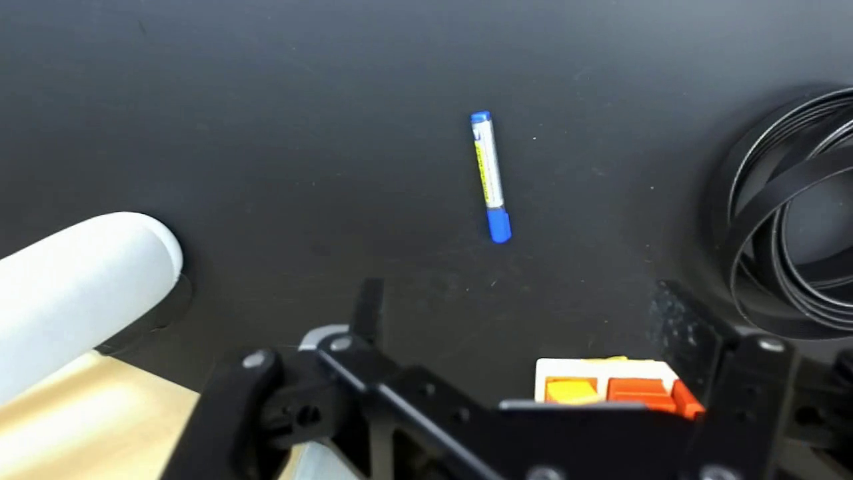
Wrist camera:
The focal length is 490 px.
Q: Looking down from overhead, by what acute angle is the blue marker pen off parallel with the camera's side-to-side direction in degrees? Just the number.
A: 77
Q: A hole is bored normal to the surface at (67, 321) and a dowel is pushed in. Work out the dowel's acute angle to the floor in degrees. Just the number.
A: 0
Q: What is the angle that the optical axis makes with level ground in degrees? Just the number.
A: 65
